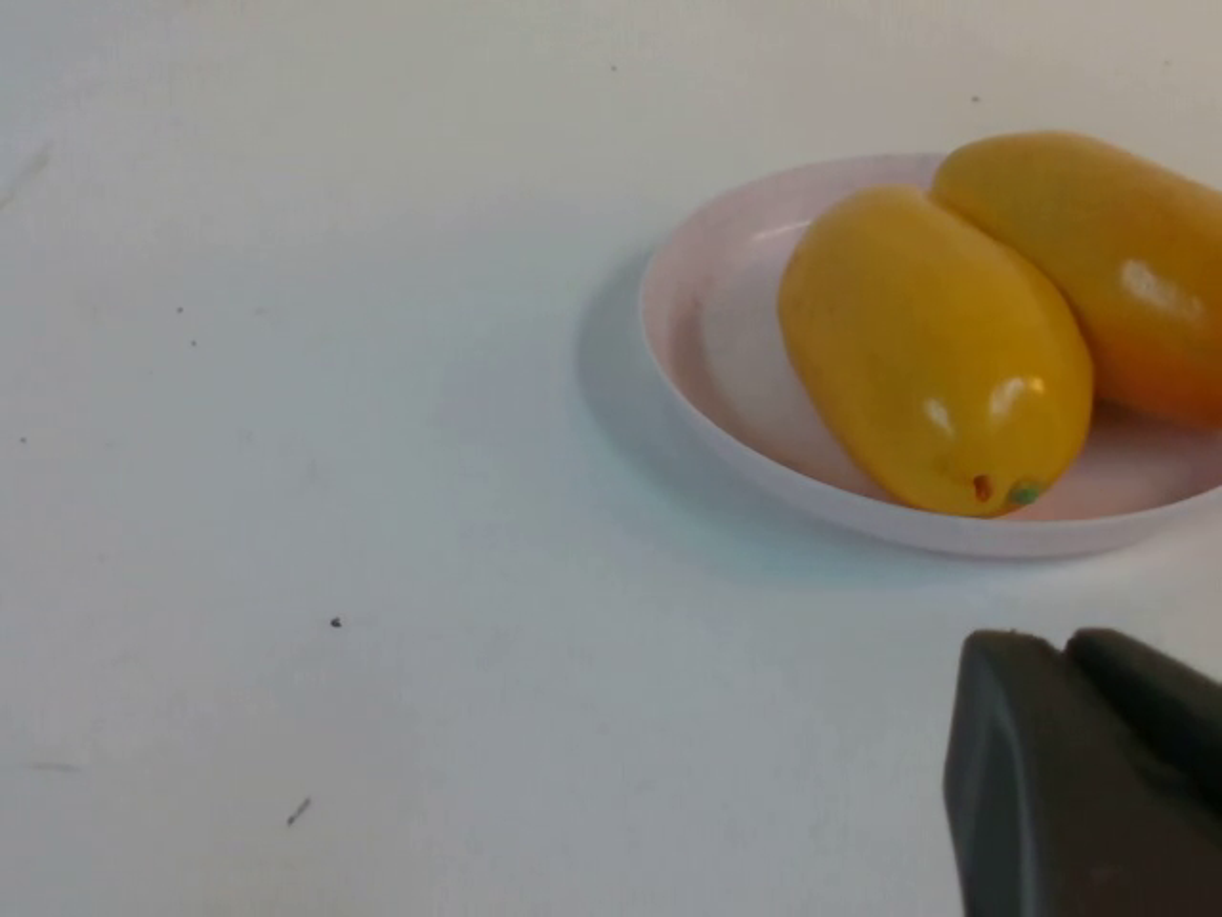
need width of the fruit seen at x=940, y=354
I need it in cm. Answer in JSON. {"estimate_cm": 6.0}
